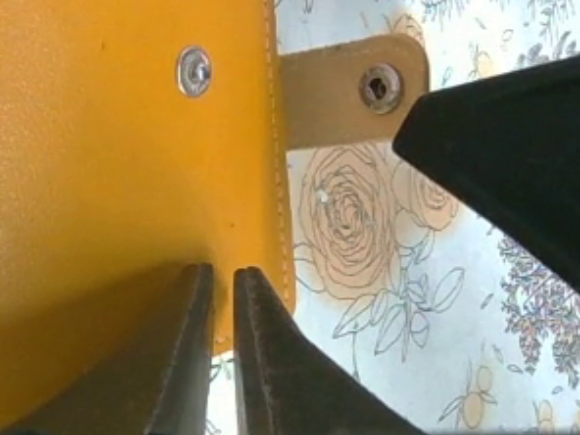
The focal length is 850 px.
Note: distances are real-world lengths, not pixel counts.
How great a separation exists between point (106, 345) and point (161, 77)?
4.5 cm

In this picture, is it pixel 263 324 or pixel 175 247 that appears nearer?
pixel 263 324

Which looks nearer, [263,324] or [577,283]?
[263,324]

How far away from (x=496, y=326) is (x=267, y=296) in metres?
0.153

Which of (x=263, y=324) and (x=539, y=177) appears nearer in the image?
(x=263, y=324)

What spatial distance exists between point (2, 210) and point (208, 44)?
4.9 cm

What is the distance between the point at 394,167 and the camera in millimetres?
230

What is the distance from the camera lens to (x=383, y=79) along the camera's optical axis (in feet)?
0.524

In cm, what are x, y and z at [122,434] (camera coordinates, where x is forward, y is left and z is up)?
(7.9, 1.6, -2.0)

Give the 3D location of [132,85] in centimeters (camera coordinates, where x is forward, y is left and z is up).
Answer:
(13.3, 2.5, 2.1)

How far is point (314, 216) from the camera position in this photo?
0.204 meters

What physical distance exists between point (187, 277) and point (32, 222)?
2.7 cm

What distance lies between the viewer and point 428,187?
0.794 ft

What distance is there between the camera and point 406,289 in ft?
0.756

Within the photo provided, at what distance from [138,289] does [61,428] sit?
57 mm

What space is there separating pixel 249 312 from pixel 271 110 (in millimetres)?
54

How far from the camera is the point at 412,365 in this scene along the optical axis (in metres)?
0.230

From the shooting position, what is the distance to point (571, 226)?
0.144 metres

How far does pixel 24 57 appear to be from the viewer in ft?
0.389

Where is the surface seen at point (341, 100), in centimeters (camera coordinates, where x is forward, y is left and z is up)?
(16.3, -1.0, 2.3)

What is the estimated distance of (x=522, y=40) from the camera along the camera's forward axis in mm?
295
